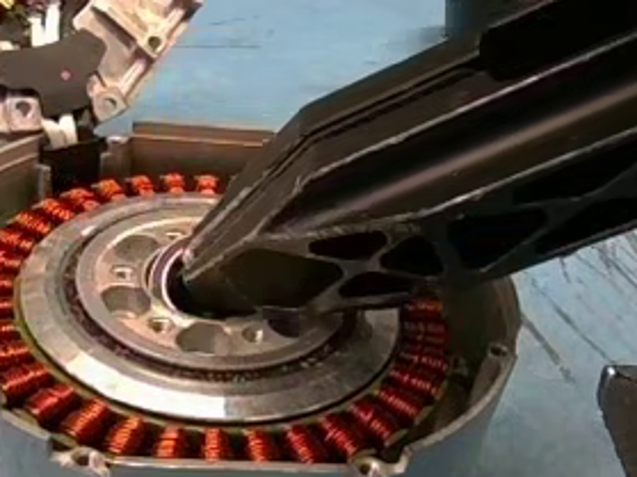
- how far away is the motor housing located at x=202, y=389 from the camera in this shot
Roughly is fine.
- Approximately 123mm
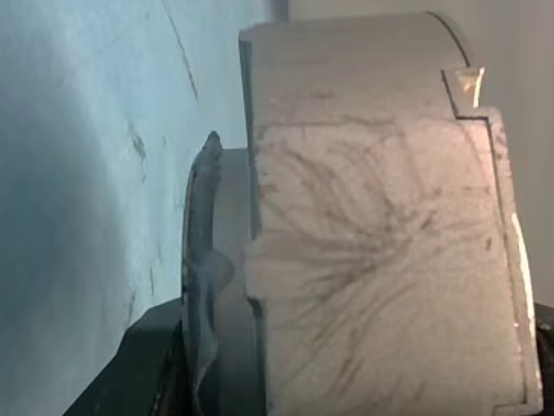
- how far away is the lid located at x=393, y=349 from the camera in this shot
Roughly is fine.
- Approximately 64mm
